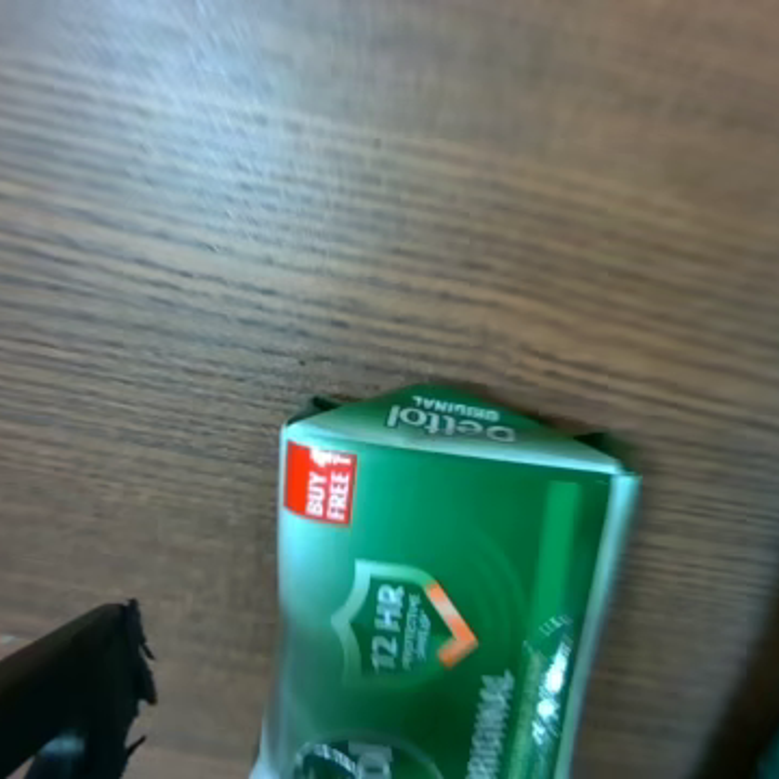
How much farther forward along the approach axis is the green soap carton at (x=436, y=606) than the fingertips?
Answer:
around 1.3 centimetres
